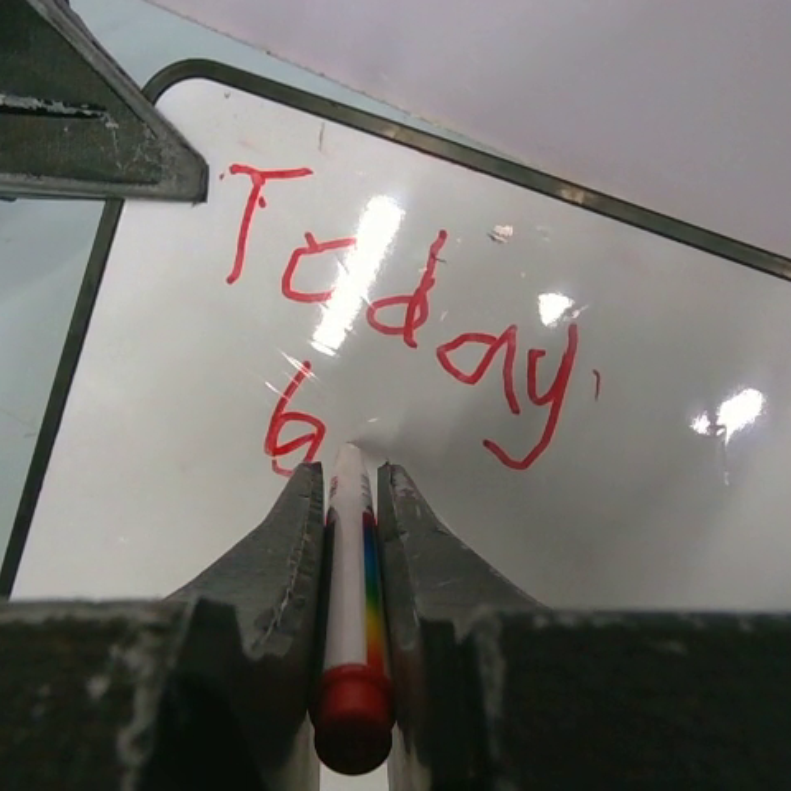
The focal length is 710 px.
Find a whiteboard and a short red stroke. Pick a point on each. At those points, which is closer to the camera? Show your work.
Whiteboard: at (692, 437), depth ~ 19.3 cm
Short red stroke: at (285, 416), depth ~ 21.5 cm
Depths: 19.3 < 21.5
Closer: whiteboard
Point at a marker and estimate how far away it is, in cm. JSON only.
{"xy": [353, 707], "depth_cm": 7.3}
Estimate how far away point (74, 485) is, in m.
0.231
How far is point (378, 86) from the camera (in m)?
0.597
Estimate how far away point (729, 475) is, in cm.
19.3
